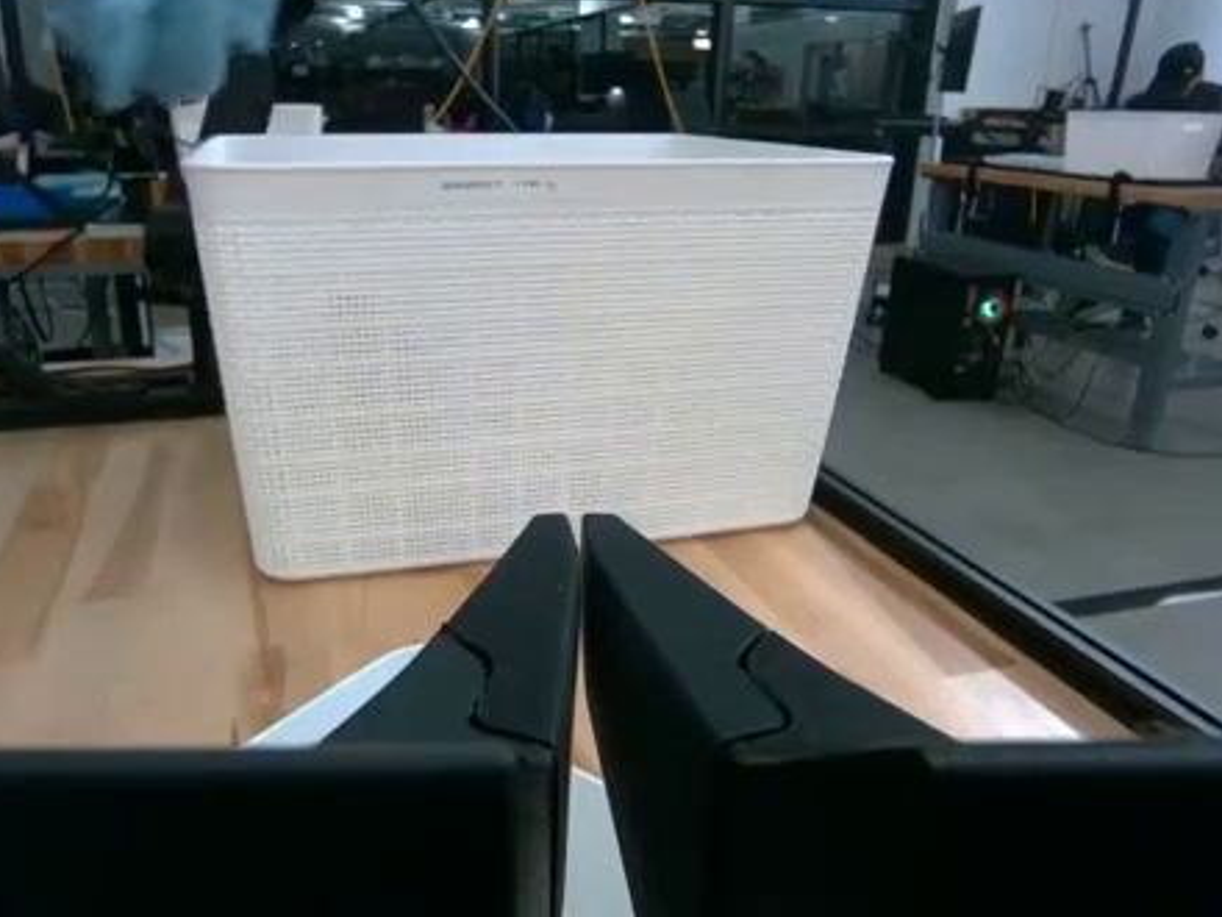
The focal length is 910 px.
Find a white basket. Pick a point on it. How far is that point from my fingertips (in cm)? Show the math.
Where the fingertips would meet: at (597, 572), depth ≈ 10.9 cm
White basket: at (534, 315), depth ≈ 45.2 cm
Ahead = object depth - fingertip depth = 45.2 - 10.9 = 34.3 cm
Right of the fingertips ≈ 0.2 cm
Down from the fingertips ≈ -6.9 cm
Straight-line distance = sqrt(ahead^2 + right^2 + down^2) = sqrt(34.3^2 + 0.2^2 + (-6.9)^2) = 35.0 cm
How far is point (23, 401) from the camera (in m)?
0.713
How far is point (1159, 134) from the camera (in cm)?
281.9
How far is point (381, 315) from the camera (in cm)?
43.2
